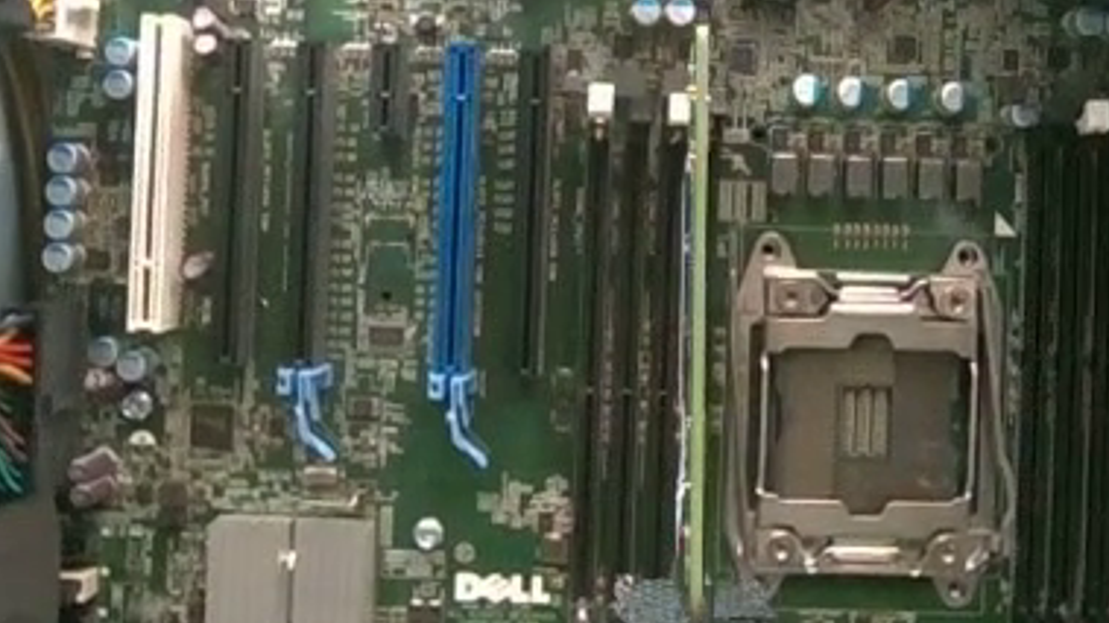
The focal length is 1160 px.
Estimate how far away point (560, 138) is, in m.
0.32
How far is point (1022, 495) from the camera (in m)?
0.32
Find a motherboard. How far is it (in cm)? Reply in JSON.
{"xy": [557, 264], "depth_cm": 32.3}
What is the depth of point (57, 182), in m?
0.31
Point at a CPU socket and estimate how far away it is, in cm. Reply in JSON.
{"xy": [867, 469], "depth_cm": 32.2}
